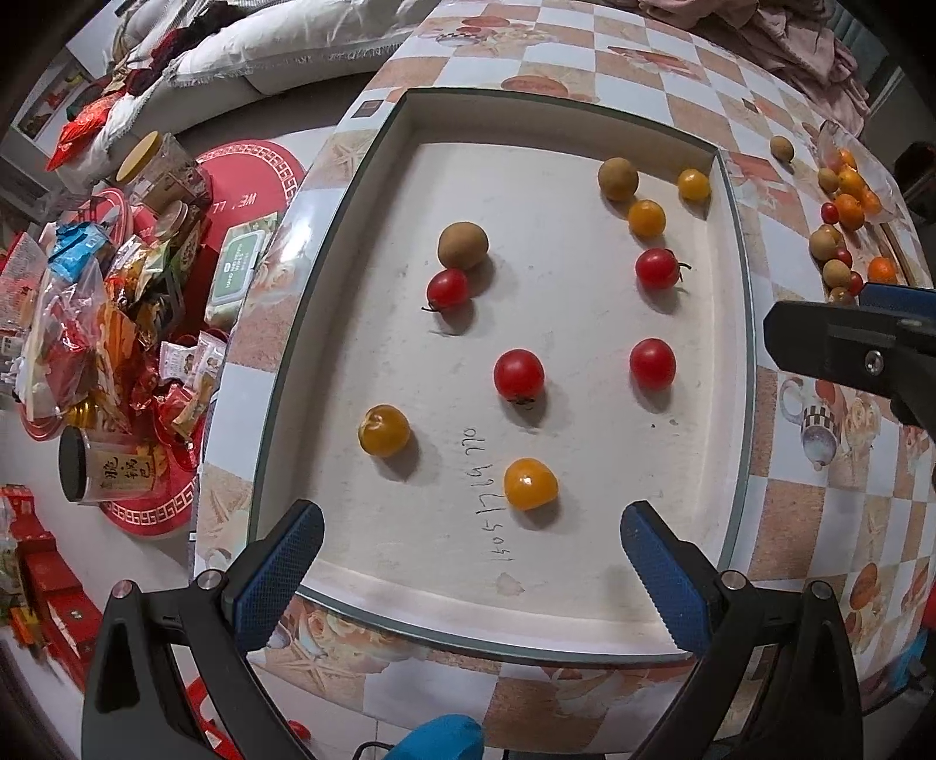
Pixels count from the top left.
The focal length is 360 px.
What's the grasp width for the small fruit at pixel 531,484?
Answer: 0.021m
